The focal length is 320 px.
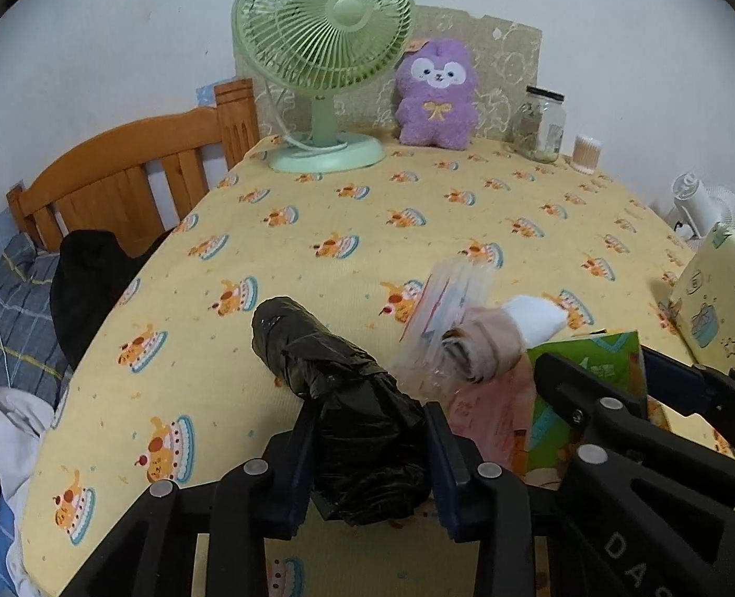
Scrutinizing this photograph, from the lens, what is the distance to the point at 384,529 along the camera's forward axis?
0.335ft

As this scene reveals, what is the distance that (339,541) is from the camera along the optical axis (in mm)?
98

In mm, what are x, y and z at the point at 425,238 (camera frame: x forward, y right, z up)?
(260, 47, 50)

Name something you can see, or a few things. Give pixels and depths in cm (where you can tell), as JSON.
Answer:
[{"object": "black plastic bag roll", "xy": [334, 372], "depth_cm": 10.3}, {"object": "clear plastic pouch", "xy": [445, 300]}]

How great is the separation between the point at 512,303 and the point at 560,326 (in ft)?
0.11

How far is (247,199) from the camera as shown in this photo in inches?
13.20

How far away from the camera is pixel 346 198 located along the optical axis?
322 millimetres

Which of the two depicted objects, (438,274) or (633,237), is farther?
(633,237)

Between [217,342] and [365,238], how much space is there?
0.14 m

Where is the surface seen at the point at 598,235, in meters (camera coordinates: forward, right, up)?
(0.284, 0.253, 0.075)

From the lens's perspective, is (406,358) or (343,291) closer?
(406,358)

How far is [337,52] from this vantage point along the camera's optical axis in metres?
0.27

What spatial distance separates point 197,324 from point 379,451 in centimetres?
15.3

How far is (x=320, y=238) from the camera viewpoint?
0.859 feet

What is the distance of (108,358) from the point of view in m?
0.17

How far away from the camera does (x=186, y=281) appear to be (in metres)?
0.22

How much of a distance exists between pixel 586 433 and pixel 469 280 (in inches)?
6.21

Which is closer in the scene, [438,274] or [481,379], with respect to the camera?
[481,379]
